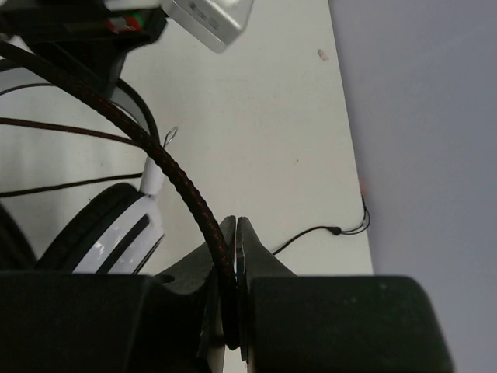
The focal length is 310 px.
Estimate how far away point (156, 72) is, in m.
0.44
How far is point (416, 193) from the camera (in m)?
0.55
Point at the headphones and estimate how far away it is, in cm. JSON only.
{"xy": [112, 236], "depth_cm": 19.6}
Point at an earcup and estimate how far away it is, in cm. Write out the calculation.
Position in the image: (76, 238)
Edge pixels: (74, 217), (97, 239)
Size in pixels = sqrt((97 - 74)**2 + (239 - 217)**2) = 32 px
Actual size ~ 2.1 cm
Distance from the camera = focal length * actual size / size in pixels = 310 * 2.1 / 32 = 20.3 cm
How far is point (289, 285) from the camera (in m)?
0.03
